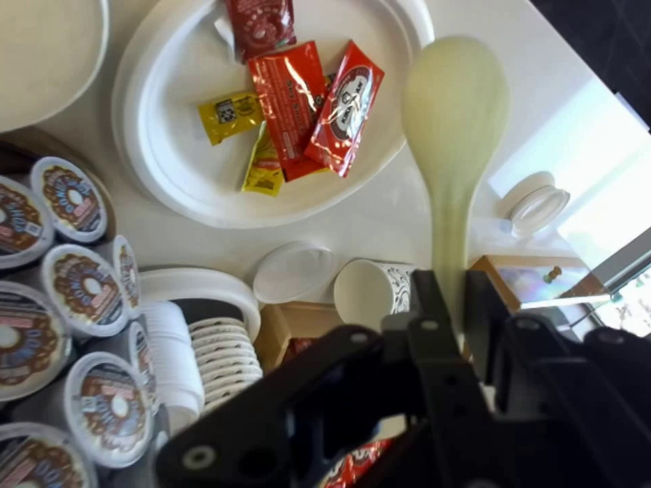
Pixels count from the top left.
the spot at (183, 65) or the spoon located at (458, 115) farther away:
The spot at (183, 65).
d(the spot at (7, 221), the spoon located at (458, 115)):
20.1 cm.
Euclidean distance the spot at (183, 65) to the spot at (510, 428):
27.1 cm.
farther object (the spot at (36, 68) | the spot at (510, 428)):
The spot at (36, 68).
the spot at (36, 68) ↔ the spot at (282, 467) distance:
15.6 cm.
